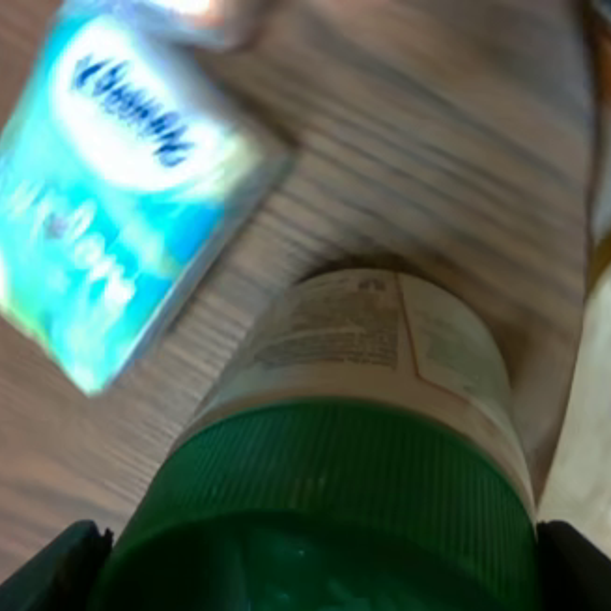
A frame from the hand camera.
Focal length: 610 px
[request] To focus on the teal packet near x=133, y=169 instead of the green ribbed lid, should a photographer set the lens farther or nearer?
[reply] farther
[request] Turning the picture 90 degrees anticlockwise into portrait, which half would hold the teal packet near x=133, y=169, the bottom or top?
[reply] bottom
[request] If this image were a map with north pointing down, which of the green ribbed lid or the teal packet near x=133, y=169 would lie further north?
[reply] the green ribbed lid
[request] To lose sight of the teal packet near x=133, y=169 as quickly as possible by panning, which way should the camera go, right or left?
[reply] right
